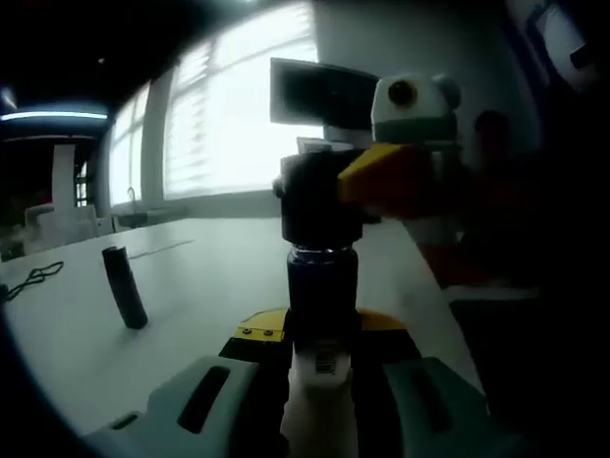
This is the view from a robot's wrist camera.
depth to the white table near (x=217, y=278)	28.3 centimeters.
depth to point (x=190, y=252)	42.9 centimeters.
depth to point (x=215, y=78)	144.0 centimeters.
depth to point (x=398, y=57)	89.2 centimeters.
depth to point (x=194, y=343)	13.9 centimeters.
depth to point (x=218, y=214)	162.1 centimeters.
